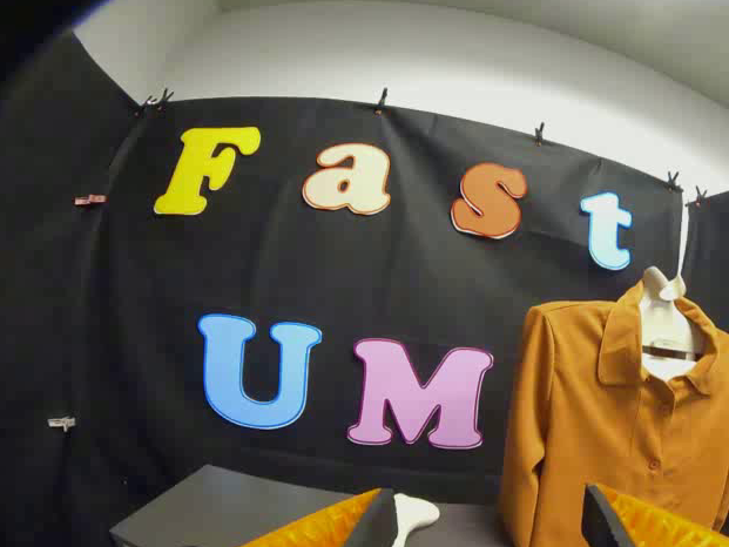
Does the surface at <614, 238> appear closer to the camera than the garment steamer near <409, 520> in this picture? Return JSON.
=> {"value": false}
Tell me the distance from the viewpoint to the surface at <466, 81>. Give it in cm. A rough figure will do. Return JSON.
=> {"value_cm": 115}
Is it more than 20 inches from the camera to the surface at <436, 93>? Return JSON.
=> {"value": true}
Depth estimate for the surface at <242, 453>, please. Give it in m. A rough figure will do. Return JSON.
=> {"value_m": 0.91}
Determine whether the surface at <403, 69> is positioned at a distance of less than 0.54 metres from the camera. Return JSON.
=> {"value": false}
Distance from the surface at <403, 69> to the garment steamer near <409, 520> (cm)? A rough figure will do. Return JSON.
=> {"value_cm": 142}
